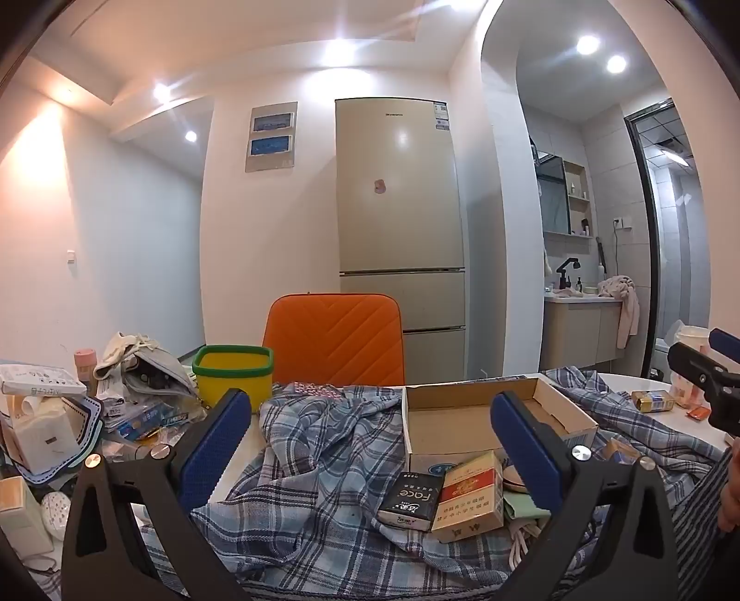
The scene depth at the surface at (326, 472) is 0.28 m.
The distance from the camera to the surface at (373, 340) is 0.64 m.
The surface at (191, 330) sits 3.16 m from the camera.
Measured from the camera, the closer of the surface at (153, 326) and the surface at (276, 206) is the surface at (276, 206).
The surface at (489, 236) has a depth from the camera of 1.38 m.
The z-distance from the camera to the surface at (438, 83) is 1.50 m.
